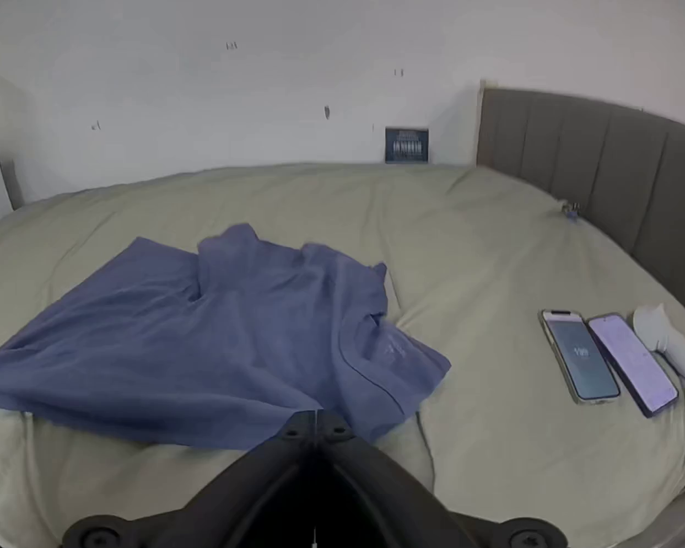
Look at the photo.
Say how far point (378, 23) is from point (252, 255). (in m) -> As the crow flies, point (378, 23) to point (252, 255) is 1.043 m.
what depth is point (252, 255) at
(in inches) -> The distance from the camera to point (252, 255) is 16.8 in.
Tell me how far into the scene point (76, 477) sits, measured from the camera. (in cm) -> In camera coordinates, point (76, 477) has a depth of 16.3 cm.
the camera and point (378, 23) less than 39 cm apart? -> no
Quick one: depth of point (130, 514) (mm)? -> Point (130, 514) lies at roughly 153 mm from the camera.
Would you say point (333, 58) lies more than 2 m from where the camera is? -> no
